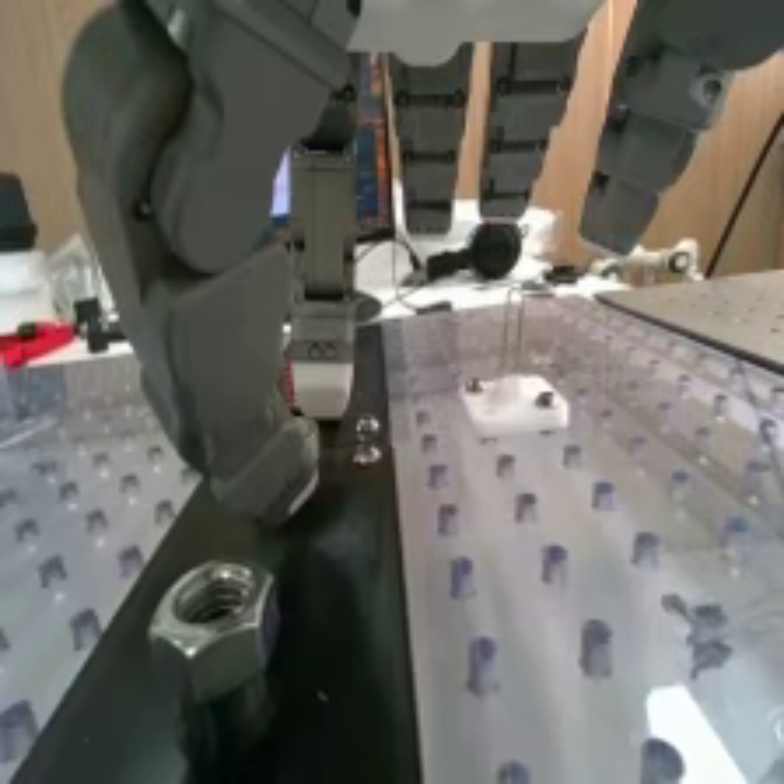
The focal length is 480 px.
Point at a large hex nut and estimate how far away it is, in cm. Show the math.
Location: (215, 631)
Edges: (152, 633), (274, 633)
Size in the image = 274 - 152 = 122 px
Actual size ≈ 2.0 cm
Depth = focal length × actual size / size in the image = 480 × 2.0 / 122 = 7.9 cm
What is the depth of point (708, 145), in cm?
250.7
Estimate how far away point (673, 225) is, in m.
2.575
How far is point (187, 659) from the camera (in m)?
0.074
